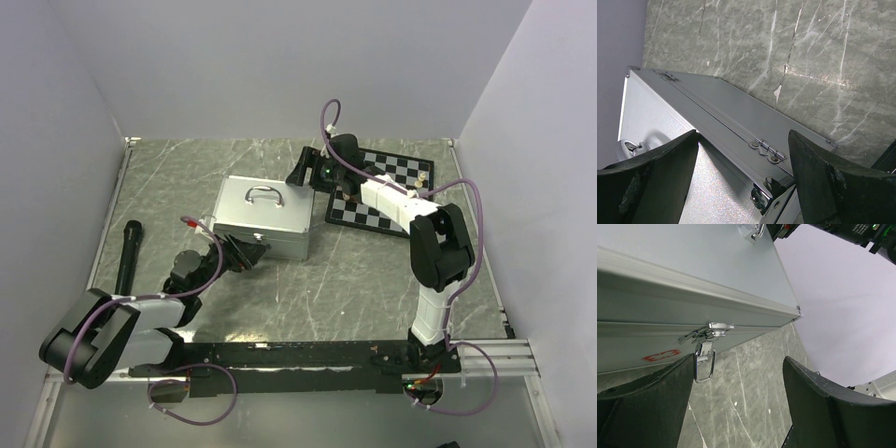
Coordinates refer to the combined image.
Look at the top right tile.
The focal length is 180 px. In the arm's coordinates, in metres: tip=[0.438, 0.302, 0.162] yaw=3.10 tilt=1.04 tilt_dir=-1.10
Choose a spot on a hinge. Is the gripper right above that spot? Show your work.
Hinge: at (767, 150)
Where the gripper would land: (811, 123)
Error right in the picture ≈ 0.010 m, ignoring height (the point only appears left of the landing spot because of the viewpoint)
Error up in the picture ≈ -0.016 m
Picture right, in the arm's axes = (cos(yaw), sin(yaw)) = (cos(3.10), sin(3.10)) = (-0.999, 0.042)
Picture up, in the arm's axes = (-sin(yaw), cos(yaw)) = (-0.042, -0.999)
Move = error right * picture right + error up * picture up = 0.010 * (-0.999, 0.042) + (-0.016) * (-0.042, -0.999) = (-0.009, 0.016) m
Target = tip + move = (0.438, 0.302) + (-0.009, 0.016) = (0.429, 0.318) m
Length of the move = sqrt((-0.009)^2 + 0.016^2) = 0.018 m
Lined up (within 0.02 m)? 0.018 < 0.02, so yes
